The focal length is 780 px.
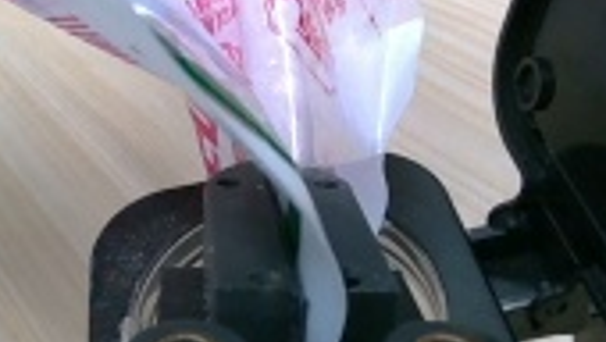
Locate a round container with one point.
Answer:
[162, 268]

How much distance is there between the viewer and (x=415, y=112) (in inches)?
11.83

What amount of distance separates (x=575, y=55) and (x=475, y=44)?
19.2 centimetres

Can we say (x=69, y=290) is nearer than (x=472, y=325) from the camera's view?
No

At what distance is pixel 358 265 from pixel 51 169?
23.6 cm

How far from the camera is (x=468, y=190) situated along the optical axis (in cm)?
27.1

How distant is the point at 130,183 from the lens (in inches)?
11.29

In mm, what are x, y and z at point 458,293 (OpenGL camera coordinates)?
(27, -22, -141)

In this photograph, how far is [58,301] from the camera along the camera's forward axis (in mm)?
250

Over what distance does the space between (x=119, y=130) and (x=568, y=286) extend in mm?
214

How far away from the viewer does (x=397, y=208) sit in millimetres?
154

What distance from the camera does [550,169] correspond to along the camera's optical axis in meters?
0.146

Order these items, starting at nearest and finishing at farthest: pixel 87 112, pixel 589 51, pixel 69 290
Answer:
pixel 589 51 → pixel 69 290 → pixel 87 112

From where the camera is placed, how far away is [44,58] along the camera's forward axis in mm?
350

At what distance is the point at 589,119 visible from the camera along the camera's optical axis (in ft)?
0.446

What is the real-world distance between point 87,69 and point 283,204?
26.8cm

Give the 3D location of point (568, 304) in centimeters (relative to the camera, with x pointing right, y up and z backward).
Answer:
(4.4, -2.3, -13.7)

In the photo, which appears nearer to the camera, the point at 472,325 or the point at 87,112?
the point at 472,325
